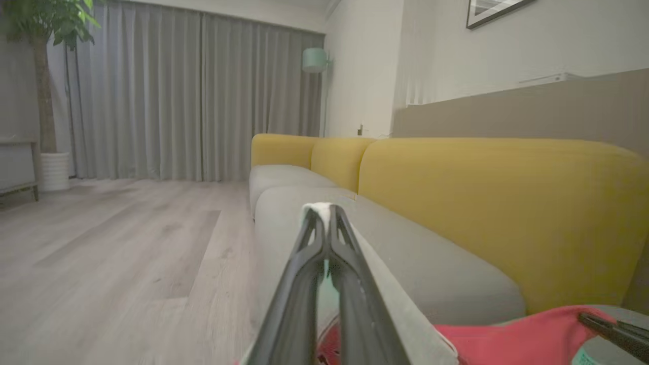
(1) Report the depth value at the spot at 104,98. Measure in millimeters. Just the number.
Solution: 2839
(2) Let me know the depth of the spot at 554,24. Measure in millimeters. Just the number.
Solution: 1016
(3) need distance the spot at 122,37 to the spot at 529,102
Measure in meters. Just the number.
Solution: 3.953
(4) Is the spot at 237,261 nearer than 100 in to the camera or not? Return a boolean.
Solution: true
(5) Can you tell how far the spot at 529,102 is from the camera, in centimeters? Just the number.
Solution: 88.9
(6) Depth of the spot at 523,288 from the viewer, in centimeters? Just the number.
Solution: 59.5
